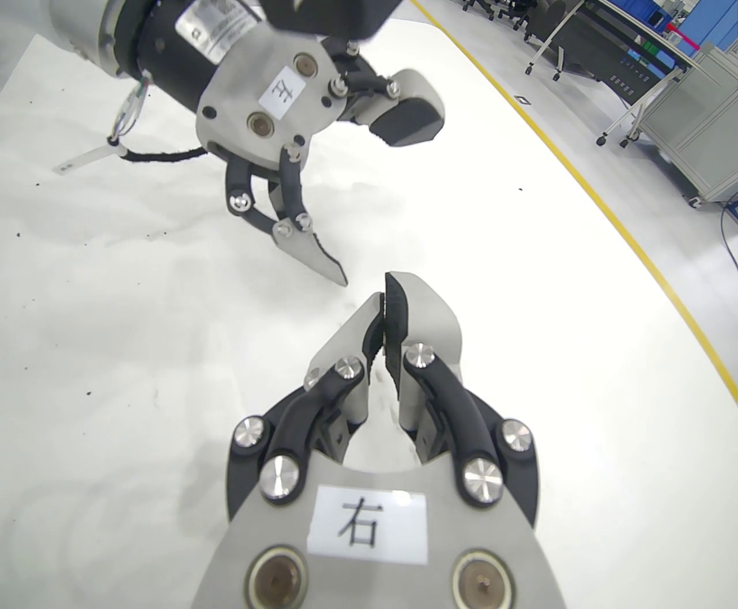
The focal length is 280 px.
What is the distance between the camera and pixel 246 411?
0.483 ft

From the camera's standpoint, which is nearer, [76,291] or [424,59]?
[76,291]

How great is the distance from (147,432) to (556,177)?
0.429 metres

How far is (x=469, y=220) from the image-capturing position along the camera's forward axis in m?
0.246

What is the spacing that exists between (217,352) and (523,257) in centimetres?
24.6

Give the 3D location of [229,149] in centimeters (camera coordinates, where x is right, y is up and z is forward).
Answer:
(-6.7, 6.7, 13.1)

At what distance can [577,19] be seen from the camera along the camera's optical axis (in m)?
2.009

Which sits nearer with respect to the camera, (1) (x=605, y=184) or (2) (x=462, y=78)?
(2) (x=462, y=78)

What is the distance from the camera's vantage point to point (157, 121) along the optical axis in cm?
24.5

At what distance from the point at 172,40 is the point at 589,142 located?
106.53 inches

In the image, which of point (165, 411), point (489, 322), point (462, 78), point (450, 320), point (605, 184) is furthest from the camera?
point (605, 184)

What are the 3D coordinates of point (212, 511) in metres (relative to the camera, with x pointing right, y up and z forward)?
(-0.075, -0.109, 0.124)

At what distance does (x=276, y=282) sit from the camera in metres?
0.186

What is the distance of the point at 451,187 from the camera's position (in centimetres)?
26.4

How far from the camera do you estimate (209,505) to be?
0.125 m

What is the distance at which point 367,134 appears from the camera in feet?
0.919

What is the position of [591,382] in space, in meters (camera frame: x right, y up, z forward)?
(0.162, -0.068, 0.190)

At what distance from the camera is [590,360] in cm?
19.9

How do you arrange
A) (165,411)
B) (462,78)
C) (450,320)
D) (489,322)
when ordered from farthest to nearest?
(462,78) → (489,322) → (165,411) → (450,320)

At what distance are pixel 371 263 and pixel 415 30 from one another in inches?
18.83

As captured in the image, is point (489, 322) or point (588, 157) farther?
point (588, 157)

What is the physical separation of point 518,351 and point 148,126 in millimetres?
370

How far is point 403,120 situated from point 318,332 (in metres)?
0.148
